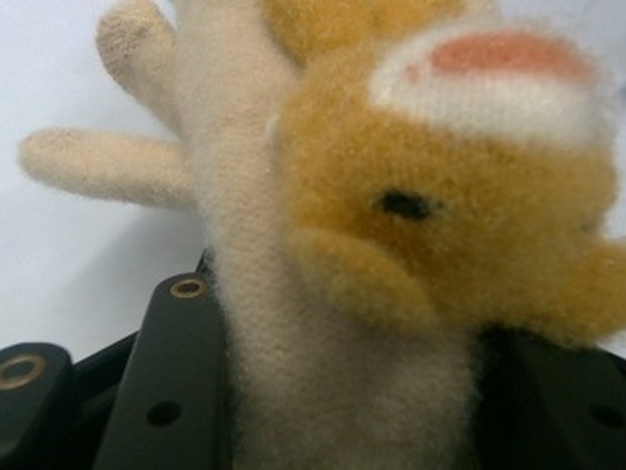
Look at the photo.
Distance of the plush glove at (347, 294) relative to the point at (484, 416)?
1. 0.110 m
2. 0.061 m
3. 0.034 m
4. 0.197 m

3

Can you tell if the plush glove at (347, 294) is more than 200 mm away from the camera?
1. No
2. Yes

1

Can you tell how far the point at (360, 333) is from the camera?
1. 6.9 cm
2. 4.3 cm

1

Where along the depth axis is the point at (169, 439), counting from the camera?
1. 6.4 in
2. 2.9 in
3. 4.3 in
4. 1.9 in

4

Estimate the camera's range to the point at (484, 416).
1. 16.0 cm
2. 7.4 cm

2

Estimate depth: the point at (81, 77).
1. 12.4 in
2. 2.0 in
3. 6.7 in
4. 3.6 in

3

